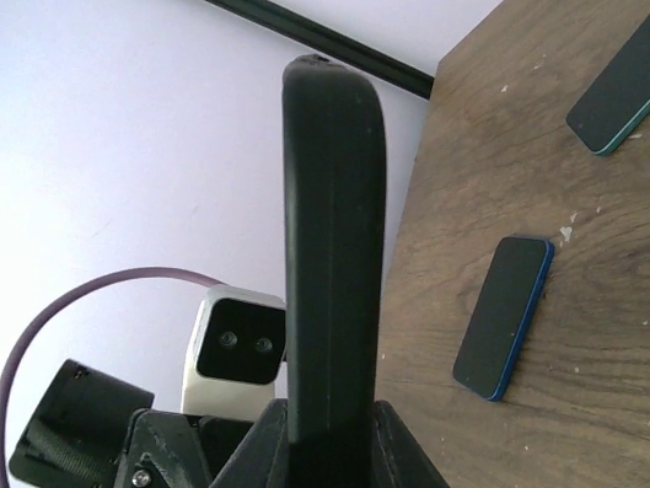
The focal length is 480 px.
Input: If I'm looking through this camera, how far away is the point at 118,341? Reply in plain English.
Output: Roughly 66.6 cm.
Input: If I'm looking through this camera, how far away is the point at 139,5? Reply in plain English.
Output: Roughly 74.0 cm.
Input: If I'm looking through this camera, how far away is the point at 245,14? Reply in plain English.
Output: Roughly 77.8 cm.
